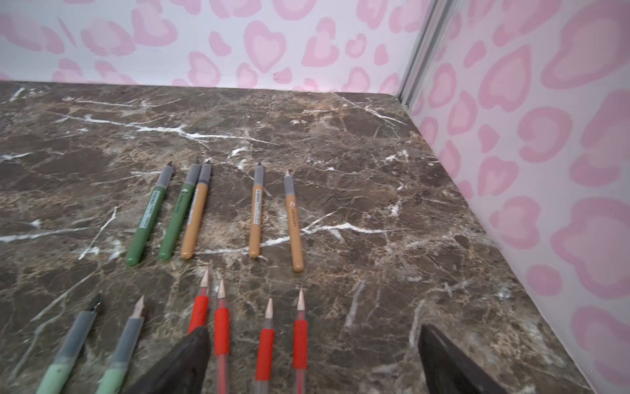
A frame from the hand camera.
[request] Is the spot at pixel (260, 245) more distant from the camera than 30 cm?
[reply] No.
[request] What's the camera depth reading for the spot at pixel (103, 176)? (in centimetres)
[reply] Approx. 25.4 cm.
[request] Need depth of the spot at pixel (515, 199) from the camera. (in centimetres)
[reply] Approx. 28.2 cm.
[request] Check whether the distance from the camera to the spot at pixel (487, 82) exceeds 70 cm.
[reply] No.
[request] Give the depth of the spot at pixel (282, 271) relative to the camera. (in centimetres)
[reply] Approx. 20.7 cm.
